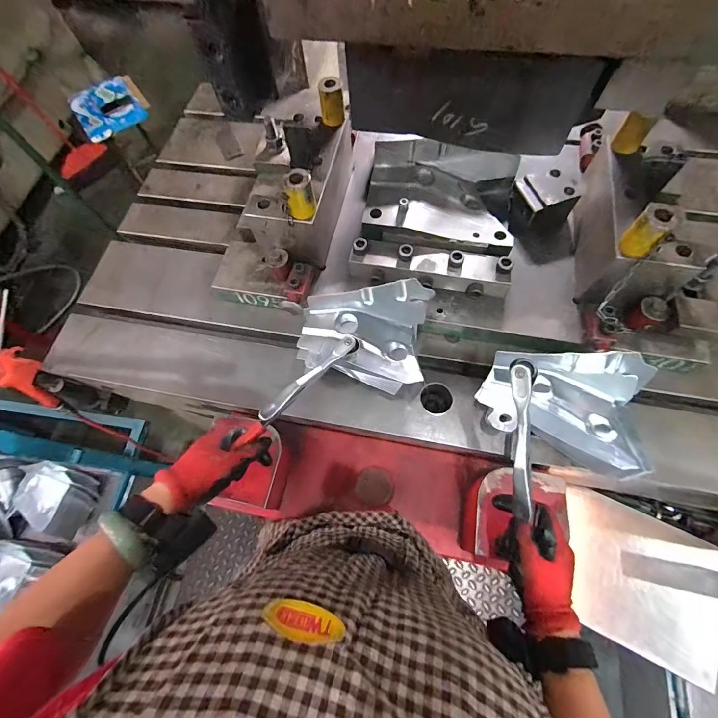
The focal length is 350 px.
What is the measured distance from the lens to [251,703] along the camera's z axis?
16.5 centimetres

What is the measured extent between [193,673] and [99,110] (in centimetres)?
206.6

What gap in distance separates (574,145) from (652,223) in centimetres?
34.9

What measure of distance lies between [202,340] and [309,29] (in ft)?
1.46

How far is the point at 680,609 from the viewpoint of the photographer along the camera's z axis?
0.62 meters

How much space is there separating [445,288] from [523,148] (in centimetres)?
21.5

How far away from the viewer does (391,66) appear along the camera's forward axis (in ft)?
1.11

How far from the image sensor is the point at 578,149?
66.1 centimetres

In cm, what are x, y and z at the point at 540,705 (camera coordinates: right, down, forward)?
(10.5, 20.0, 20.2)

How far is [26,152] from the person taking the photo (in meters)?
1.49

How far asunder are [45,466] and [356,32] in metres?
1.00

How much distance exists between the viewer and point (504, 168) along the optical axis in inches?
23.79

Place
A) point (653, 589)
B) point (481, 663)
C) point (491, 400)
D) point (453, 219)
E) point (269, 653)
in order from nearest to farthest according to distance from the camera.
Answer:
point (269, 653)
point (481, 663)
point (491, 400)
point (453, 219)
point (653, 589)

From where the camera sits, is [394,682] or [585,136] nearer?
[394,682]

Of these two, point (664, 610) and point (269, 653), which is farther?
point (664, 610)

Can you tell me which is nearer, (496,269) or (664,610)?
(496,269)

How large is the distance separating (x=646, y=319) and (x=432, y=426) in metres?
0.35

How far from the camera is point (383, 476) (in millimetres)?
540

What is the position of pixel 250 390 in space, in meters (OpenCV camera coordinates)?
(-0.191, 0.056, 0.617)

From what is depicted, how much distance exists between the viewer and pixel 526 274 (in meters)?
0.58

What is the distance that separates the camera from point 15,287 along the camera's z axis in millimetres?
1581

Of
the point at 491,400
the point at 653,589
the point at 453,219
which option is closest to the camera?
the point at 491,400

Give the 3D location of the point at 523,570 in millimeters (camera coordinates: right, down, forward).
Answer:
(179, 231, 383)
